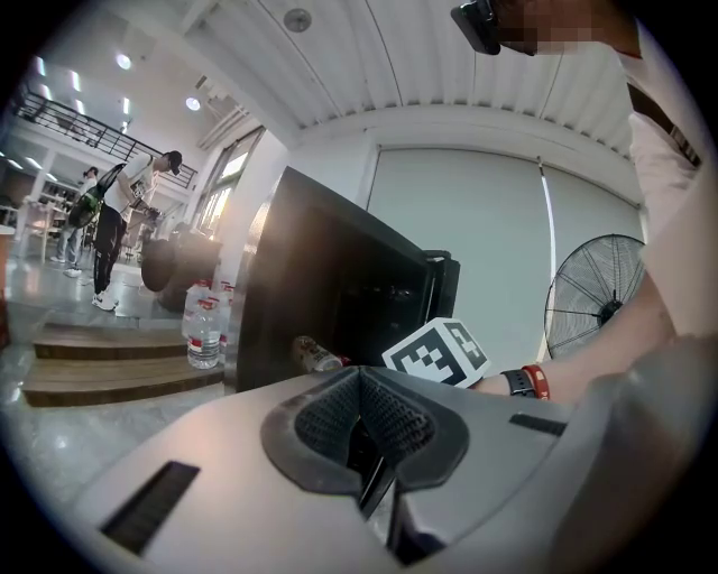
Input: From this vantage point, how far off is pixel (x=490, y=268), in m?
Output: 1.24 m.
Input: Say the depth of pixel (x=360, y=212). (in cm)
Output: 25 cm.
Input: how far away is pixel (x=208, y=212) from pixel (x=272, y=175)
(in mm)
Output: 3265 mm.
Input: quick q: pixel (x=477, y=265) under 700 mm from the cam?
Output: No.
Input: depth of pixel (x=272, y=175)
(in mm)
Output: 2115 mm.
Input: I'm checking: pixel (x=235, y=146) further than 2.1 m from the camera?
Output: Yes.
